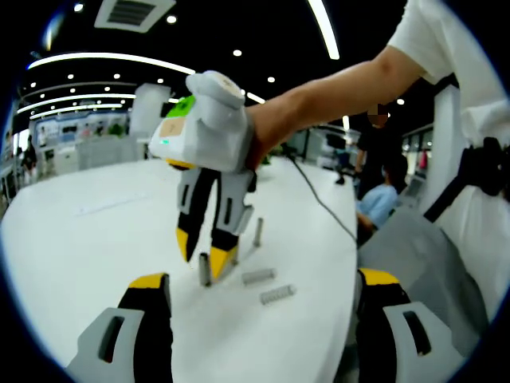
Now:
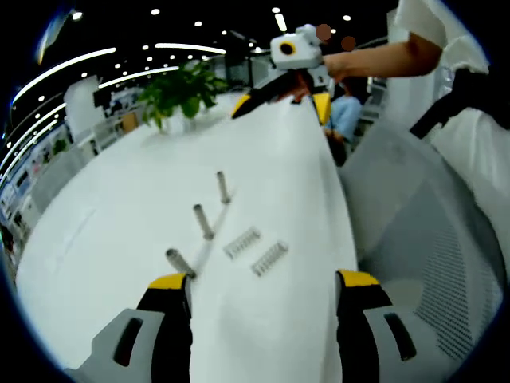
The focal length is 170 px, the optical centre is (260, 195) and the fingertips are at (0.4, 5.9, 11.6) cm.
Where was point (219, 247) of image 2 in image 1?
[239, 273]
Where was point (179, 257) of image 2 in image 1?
[208, 263]
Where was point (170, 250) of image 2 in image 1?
[204, 254]
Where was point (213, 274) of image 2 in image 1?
[226, 290]
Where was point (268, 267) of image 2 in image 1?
[273, 301]
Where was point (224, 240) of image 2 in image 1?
[245, 269]
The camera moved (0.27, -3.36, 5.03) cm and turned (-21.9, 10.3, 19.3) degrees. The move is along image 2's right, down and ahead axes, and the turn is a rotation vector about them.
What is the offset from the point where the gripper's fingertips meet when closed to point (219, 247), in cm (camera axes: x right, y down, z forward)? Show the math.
Same point in image 1: (239, 273)
Lens distortion: too large to triangulate
Estimated depth ≈ 21.6 cm
Right of the camera ≈ -5.5 cm
Down from the camera ≈ 7.0 cm
Offset = (right, down, depth) - fingertips = (-5.5, 7.0, 21.6) - (0.4, 5.9, 11.6) = (-5.9, 1.1, 10.0) cm
Between the fingers? no
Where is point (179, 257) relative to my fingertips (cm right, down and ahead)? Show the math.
Same point in image 1: (208, 263)
Lens distortion: large, but it mostly cancels out here
Without the rotation = (208, 263) rotated by (21.9, -10.3, -19.3) degrees = (194, 215)
Disparity in y = 215 - 257 = -42 px
Pixels from centre = 215 - 195 = 20 px
Depth = (focal length · move down - pixels from centre · move ahead) / disparity = (170 · (-3.36) - 20 · 5.03) / (-42) = (-571.2 - 100.6) / (-42) = -671.8 / (-42) = 16.0 cm
Right of the camera ≈ -8.7 cm
Down from the camera ≈ 6.7 cm
Offset = (right, down, depth) - fingertips = (-8.7, 6.7, 16.0) - (0.4, 5.9, 11.6) = (-9.1, 0.8, 4.4) cm
Between the fingers? no
